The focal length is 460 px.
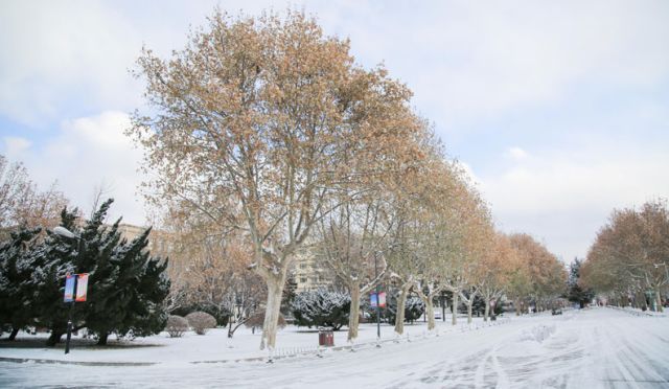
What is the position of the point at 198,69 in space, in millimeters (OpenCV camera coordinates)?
(-5866, -5372, 19656)

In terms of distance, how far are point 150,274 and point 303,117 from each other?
12.2 m

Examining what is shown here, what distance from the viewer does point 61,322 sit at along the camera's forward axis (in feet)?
69.7

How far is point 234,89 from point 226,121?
1.45 meters

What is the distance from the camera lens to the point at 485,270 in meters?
50.5

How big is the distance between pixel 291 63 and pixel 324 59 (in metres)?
1.44

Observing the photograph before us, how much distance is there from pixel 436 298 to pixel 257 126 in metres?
63.8

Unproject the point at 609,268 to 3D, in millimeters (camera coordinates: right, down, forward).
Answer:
(40260, 10772, 66812)

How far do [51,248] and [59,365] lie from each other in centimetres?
889

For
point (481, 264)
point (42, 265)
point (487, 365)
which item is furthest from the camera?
point (481, 264)

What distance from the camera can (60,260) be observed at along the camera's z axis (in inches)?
843

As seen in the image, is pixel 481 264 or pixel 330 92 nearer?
pixel 330 92

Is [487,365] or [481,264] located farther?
[481,264]

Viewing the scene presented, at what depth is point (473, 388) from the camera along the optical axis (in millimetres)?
10438

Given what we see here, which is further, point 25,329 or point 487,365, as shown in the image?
point 25,329

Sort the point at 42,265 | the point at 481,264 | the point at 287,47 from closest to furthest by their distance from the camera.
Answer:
the point at 287,47 → the point at 42,265 → the point at 481,264

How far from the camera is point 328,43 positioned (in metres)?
19.1

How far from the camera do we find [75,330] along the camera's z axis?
21516 mm

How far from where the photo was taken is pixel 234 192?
21.7 m

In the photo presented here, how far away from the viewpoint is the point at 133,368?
15.2 meters

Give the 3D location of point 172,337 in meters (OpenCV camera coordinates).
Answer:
(-11.34, 10.02, 32.09)

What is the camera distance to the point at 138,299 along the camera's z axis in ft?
77.5

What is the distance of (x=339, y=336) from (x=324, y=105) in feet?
65.3
